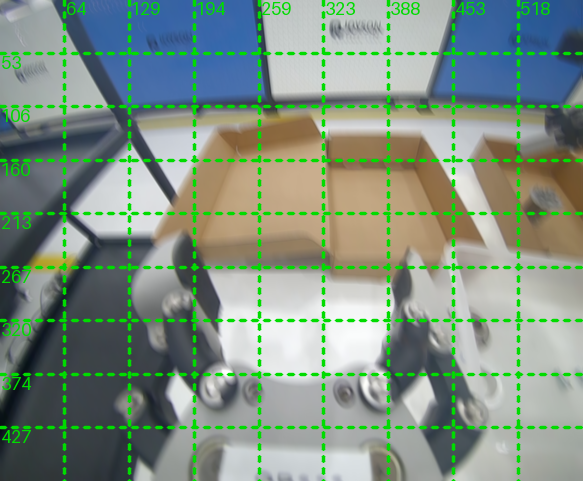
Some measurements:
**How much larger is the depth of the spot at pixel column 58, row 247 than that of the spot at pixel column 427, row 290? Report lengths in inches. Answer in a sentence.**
With the spot at pixel column 427, row 290 set to zero depth, the spot at pixel column 58, row 247 sits at 36.2 in.

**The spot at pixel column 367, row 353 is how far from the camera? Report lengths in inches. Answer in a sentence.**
The estimated depth of the spot at pixel column 367, row 353 from the camera is 10.7 in.

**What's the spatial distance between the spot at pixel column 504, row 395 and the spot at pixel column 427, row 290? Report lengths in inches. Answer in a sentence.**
The segment joining the spot at pixel column 504, row 395 and the spot at pixel column 427, row 290 has a length of 11.6 in.

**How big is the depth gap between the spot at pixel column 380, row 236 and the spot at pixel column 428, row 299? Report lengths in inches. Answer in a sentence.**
Along the viewing axis, the spot at pixel column 380, row 236 lies beyond the spot at pixel column 428, row 299 by 11.5 in.

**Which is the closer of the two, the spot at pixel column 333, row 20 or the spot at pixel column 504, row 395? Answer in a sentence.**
Between the spot at pixel column 333, row 20 and the spot at pixel column 504, row 395, the lens is nearest to the spot at pixel column 504, row 395.

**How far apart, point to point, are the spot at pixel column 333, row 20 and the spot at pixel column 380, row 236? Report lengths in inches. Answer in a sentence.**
The straight-line distance between the spot at pixel column 333, row 20 and the spot at pixel column 380, row 236 is 69.6 in.

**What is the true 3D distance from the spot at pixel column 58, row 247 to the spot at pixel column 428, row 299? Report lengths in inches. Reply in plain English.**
Straight-line distance, the spot at pixel column 58, row 247 to the spot at pixel column 428, row 299: 59.6 in.

